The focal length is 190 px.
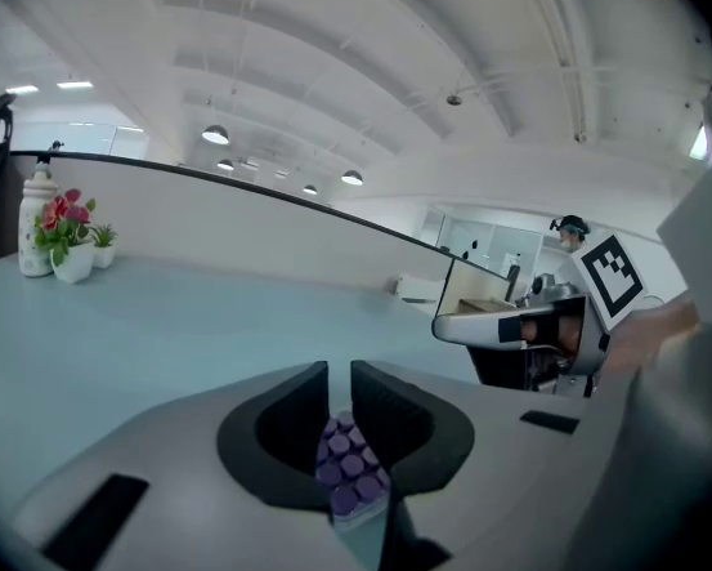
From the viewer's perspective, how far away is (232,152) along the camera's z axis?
4256 mm

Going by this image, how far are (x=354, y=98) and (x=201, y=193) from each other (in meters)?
4.17

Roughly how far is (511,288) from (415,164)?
348.3 cm

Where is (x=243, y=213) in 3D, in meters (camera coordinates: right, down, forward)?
(-0.312, -0.200, 0.467)

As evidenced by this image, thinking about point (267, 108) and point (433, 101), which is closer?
point (433, 101)

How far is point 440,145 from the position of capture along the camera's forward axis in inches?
142.36

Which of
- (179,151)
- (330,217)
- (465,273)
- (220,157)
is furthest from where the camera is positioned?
(220,157)

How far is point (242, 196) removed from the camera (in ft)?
1.47

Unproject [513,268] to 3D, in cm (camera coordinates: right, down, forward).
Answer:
(240.7, -20.7, 257.6)

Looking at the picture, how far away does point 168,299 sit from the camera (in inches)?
10.33

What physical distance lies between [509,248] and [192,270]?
5.55 metres

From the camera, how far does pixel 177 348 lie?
191 millimetres

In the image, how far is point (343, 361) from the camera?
32.0cm

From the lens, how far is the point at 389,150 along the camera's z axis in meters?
4.31

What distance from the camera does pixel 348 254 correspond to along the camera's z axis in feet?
2.32

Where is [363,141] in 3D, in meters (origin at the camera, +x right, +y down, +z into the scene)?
(0.263, -3.576, 4.098)

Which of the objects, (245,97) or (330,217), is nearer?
(330,217)

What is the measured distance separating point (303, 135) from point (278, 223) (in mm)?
5208

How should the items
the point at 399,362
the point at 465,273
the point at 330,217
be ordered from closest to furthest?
the point at 399,362
the point at 330,217
the point at 465,273

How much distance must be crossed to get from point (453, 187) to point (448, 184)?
0.464ft

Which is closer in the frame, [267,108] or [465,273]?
[465,273]

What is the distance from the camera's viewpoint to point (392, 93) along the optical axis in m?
2.41

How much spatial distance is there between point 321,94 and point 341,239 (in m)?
4.22
